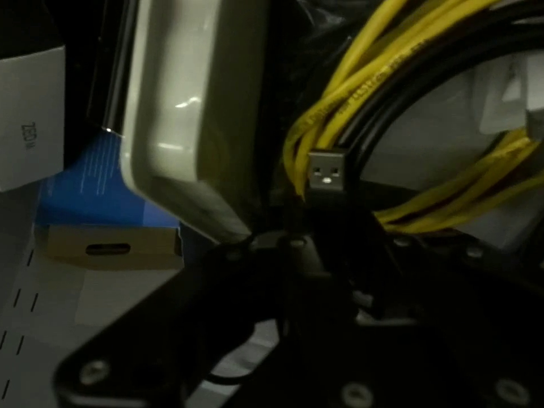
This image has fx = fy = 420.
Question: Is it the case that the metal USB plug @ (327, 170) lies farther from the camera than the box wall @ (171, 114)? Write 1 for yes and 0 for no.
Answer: 1

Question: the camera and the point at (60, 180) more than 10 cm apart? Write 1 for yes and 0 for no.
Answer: 1

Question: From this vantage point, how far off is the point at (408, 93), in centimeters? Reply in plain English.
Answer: The depth of the point at (408, 93) is 15.0 cm.

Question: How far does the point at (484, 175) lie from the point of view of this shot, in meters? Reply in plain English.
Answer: The camera sees the point at (484, 175) at a depth of 0.191 m.

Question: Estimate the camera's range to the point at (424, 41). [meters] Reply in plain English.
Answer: The distance between the lens and the point at (424, 41) is 0.144 m.

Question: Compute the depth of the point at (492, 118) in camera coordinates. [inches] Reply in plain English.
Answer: The estimated depth of the point at (492, 118) from the camera is 7.1 in.

